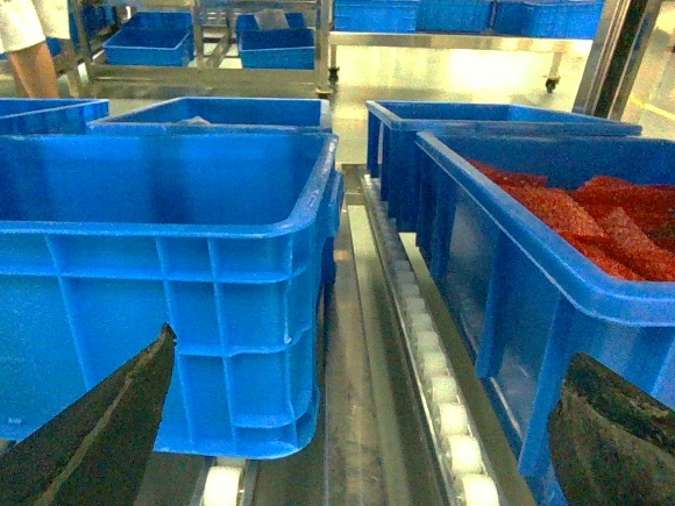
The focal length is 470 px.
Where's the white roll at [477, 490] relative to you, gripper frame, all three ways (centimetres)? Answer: Move 9.3 cm to the right, 20.5 cm down and 10.2 cm forward.
